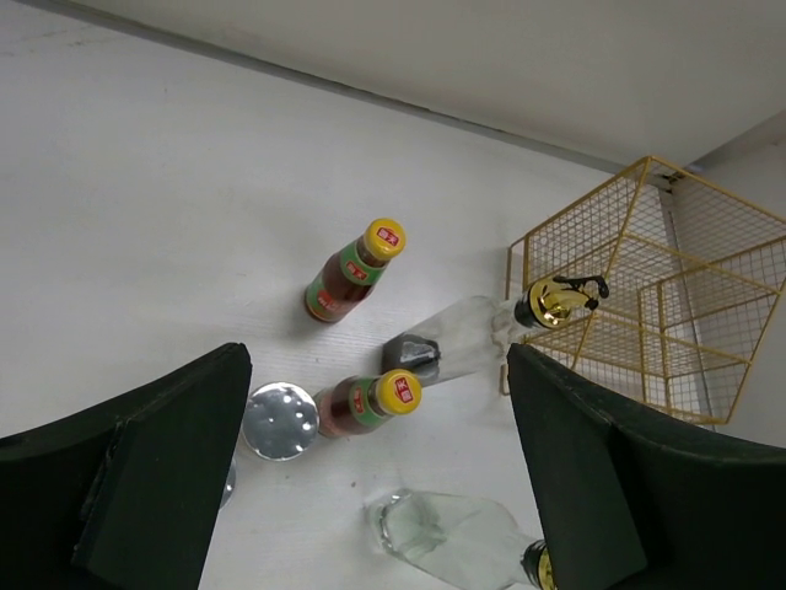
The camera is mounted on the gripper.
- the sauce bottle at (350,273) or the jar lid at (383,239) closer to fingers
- the jar lid
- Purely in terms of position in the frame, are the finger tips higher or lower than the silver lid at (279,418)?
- higher
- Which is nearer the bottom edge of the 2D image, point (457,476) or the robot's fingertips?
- point (457,476)
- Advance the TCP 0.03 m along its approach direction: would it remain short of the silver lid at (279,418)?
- yep
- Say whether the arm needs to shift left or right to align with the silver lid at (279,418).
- left
